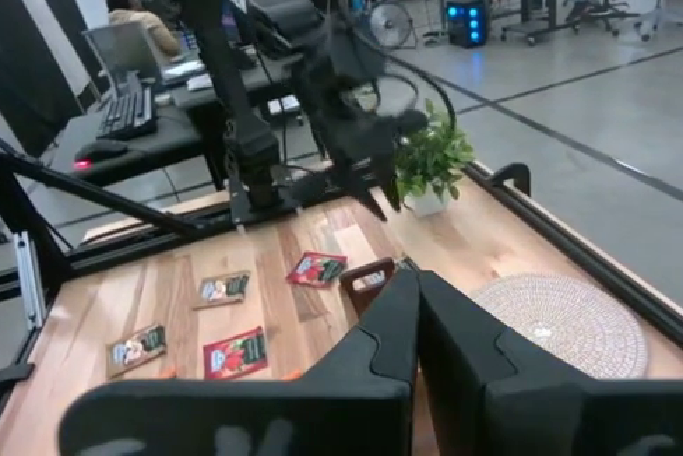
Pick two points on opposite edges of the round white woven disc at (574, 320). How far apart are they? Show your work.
Real span ~ 17.8 cm
Edge pixels: (503, 278), (646, 364)
Span in the image = sqrt((646 - 503)**2 + (364 - 278)**2) = 167 px
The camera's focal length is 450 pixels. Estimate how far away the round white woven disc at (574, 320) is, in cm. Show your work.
Depth = focal length * real span / span in the image = 450 * 17.8 / 167 = 48.0 cm
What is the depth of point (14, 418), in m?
0.519
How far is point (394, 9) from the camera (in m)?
5.104
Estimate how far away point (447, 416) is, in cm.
7.8
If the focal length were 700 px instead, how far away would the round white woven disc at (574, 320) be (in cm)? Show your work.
Depth = focal length * real span / span in the image = 700 * 17.8 / 167 = 74.6 cm
